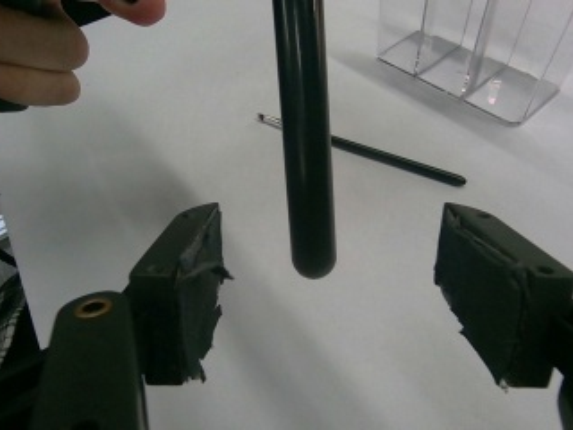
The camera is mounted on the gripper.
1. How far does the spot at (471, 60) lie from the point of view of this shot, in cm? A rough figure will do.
25 cm
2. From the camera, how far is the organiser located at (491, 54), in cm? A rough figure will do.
23 cm
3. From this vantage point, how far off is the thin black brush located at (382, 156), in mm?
249 mm
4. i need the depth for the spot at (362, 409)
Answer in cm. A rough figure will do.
17 cm
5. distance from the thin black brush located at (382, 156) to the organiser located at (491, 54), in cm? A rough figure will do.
9 cm
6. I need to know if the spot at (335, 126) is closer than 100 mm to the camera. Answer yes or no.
No
